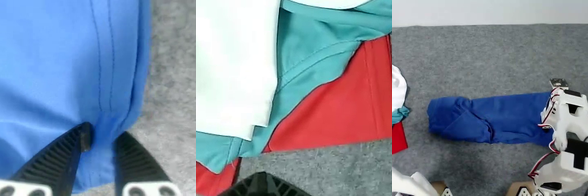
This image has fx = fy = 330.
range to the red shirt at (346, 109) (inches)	10.3
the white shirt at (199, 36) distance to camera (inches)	10.2
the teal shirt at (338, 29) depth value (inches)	10.0
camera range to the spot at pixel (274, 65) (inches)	10.2
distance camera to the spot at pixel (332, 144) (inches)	10.4
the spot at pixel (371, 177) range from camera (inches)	10.1
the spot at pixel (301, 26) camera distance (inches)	10.4
